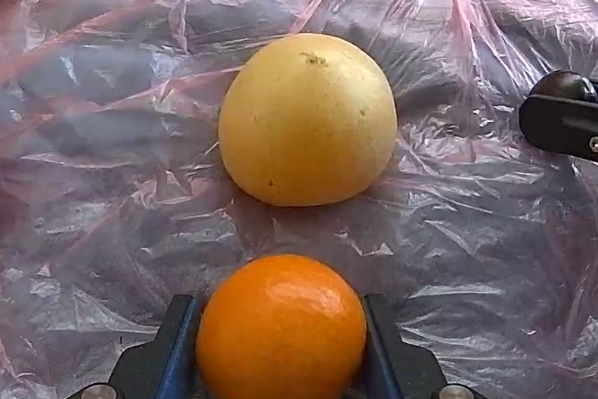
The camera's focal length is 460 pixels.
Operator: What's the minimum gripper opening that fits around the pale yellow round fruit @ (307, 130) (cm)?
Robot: 4.9 cm
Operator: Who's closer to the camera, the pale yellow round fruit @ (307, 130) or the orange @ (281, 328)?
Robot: the orange
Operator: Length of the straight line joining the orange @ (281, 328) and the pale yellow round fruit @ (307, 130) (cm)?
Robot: 4.9 cm
